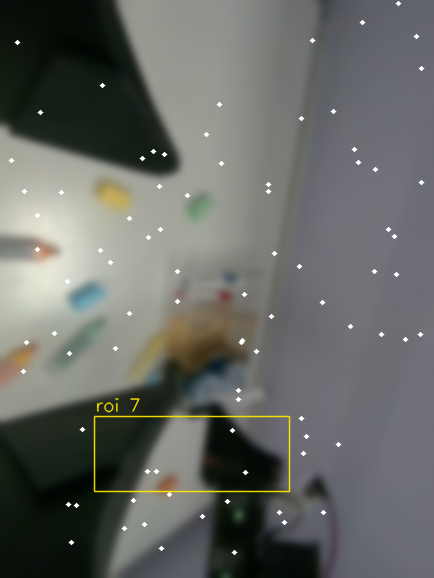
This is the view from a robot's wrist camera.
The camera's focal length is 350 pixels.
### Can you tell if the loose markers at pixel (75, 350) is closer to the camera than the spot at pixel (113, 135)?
no

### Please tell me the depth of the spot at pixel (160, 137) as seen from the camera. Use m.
0.118

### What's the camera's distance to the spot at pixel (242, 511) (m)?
0.392

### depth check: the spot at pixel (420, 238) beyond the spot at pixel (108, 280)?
yes

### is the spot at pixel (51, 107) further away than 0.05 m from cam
yes

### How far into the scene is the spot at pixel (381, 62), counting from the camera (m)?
0.590

